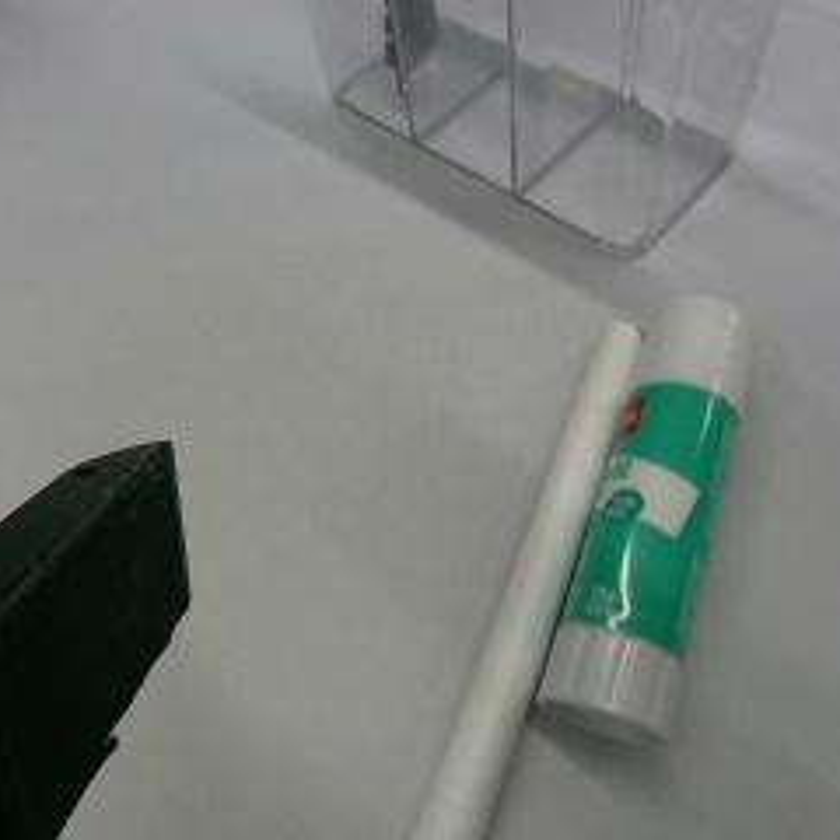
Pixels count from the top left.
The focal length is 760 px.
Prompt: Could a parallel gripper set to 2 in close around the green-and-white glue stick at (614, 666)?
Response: Yes.

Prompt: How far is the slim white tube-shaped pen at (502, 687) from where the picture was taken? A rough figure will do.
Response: Approximately 15 cm.

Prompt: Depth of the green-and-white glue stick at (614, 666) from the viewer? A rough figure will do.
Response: Approximately 14 cm.

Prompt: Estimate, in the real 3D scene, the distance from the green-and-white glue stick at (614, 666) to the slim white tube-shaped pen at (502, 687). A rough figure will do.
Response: Approximately 3 cm.

